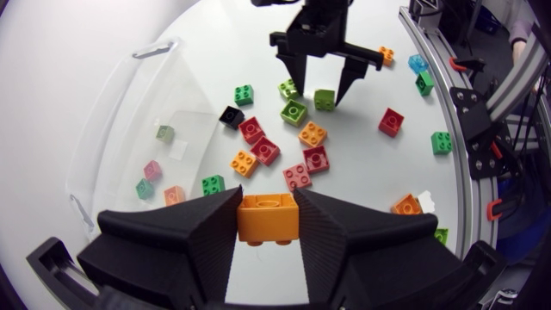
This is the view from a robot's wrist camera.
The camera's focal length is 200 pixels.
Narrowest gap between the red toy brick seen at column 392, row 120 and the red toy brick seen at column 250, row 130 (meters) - 0.179 meters
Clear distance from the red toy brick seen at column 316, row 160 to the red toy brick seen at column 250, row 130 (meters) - 0.071 meters
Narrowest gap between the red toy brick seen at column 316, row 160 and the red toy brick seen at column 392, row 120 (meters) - 0.092 meters
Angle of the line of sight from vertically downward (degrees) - 24 deg
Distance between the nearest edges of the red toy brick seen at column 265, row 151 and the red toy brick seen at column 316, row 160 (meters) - 0.037 meters
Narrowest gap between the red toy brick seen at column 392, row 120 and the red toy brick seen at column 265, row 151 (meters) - 0.155 meters
